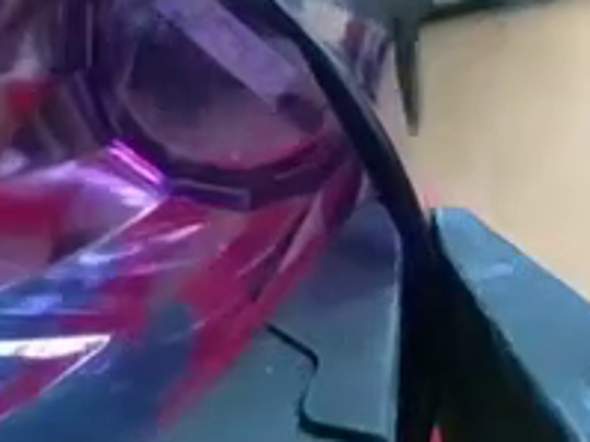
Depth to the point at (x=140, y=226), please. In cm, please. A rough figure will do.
14 centimeters

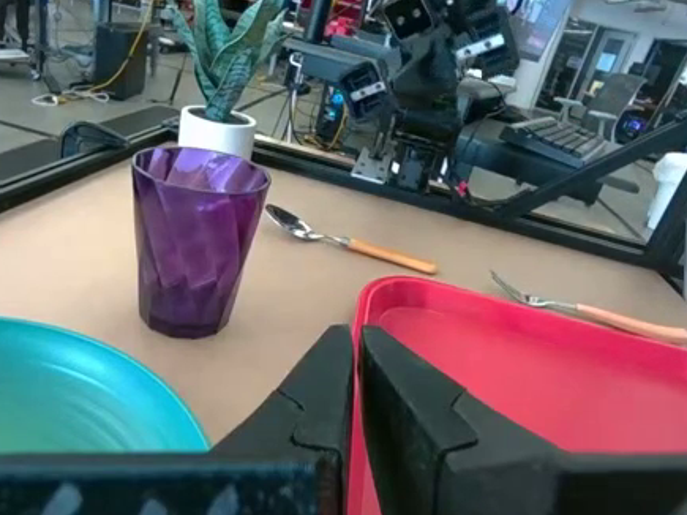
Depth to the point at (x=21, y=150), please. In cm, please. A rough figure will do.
296 centimeters

